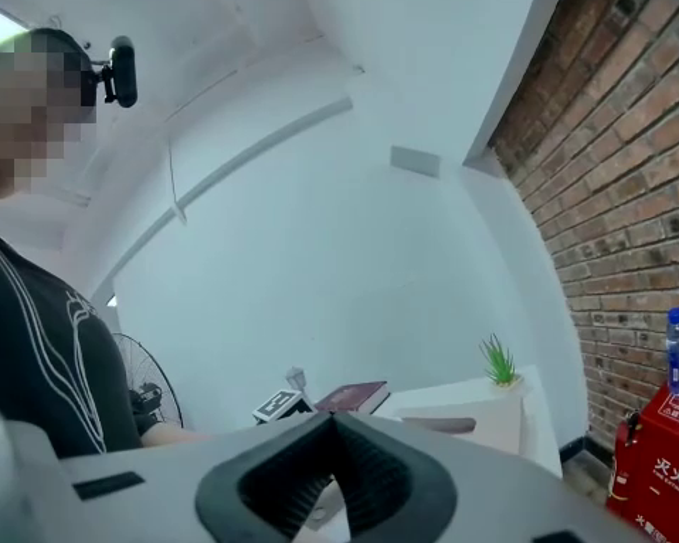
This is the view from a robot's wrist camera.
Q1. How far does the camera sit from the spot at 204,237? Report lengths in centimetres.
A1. 113.3 cm

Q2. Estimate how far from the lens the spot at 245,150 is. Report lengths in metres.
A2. 1.121 m

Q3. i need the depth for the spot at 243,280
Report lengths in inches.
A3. 40.7 in

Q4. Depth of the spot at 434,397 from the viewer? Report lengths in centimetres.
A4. 44.6 cm

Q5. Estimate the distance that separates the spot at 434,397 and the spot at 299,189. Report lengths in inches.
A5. 41.0 in

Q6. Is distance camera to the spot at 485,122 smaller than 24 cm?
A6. No

